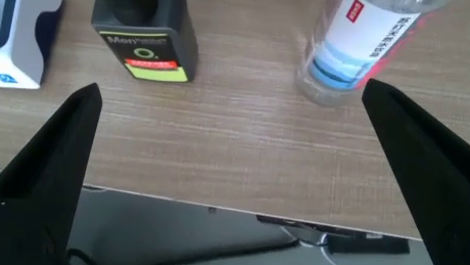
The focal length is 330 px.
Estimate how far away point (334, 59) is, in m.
0.21
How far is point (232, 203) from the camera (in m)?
0.30
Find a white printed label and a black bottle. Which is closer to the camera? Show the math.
White printed label: pixel (367, 28), depth ≈ 16.9 cm
Black bottle: pixel (140, 16), depth ≈ 22.3 cm
Compare the depths: 16.9 < 22.3
Answer: white printed label
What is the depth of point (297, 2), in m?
0.35
